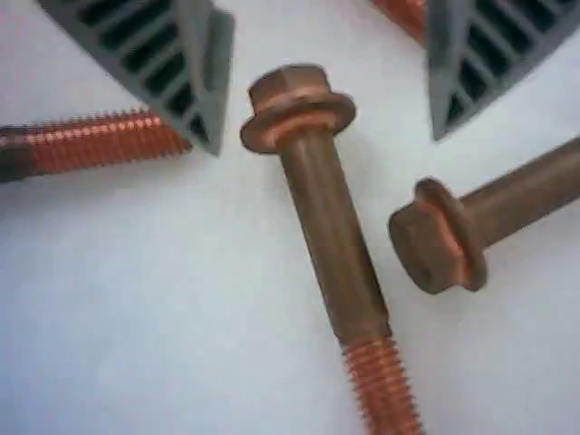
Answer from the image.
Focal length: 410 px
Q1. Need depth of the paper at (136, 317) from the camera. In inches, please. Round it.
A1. Looks like 7 in.

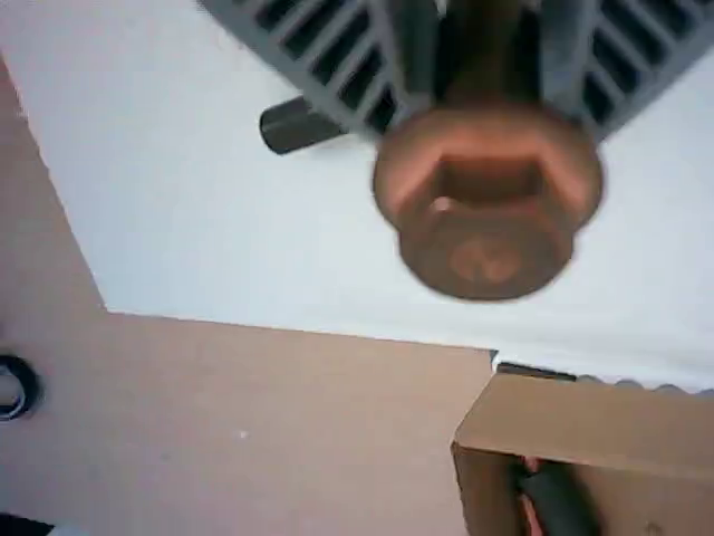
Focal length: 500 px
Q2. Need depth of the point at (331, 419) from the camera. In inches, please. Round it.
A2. Looks like 12 in.

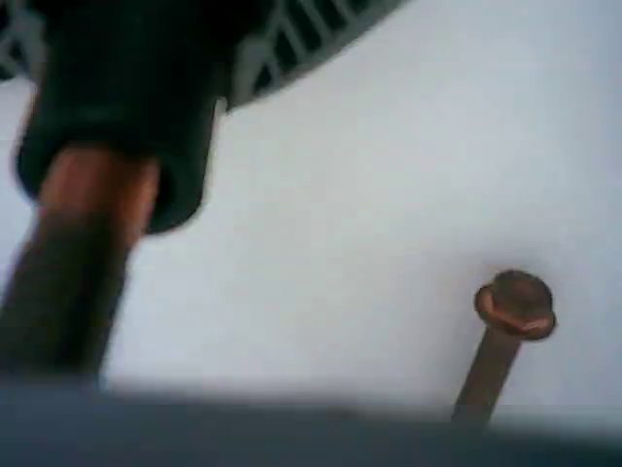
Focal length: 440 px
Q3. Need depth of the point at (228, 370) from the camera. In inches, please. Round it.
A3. Looks like 9 in.

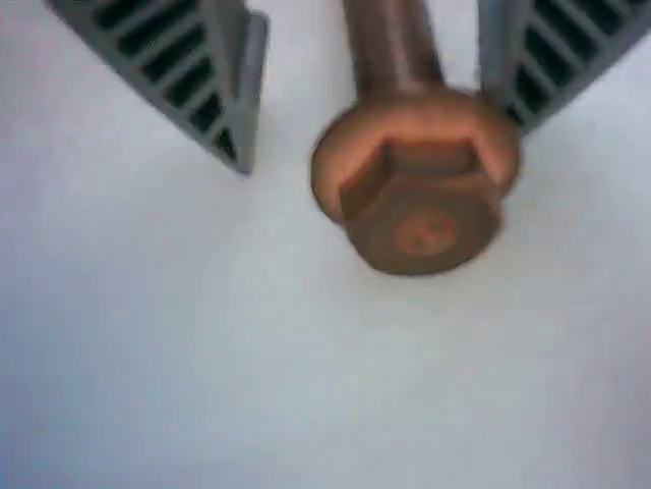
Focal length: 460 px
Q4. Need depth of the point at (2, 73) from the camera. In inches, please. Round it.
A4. Looks like 4 in.

